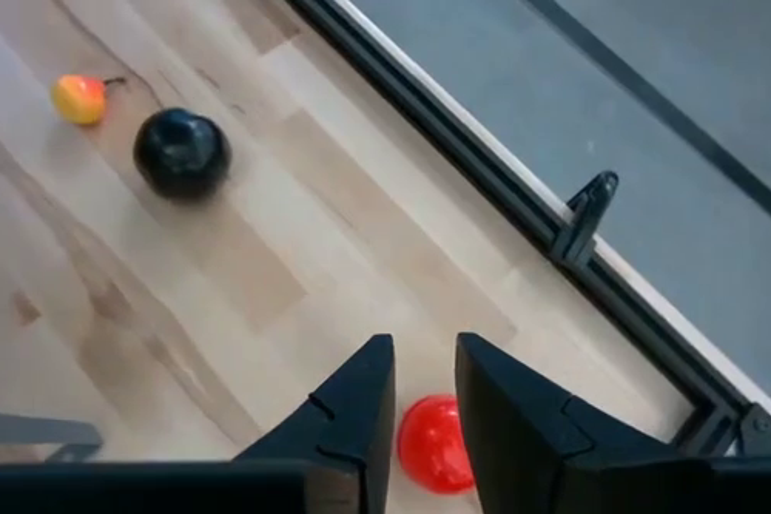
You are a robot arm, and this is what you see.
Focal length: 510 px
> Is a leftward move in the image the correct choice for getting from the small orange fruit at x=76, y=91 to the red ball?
no
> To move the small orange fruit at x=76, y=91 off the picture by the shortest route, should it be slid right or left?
left
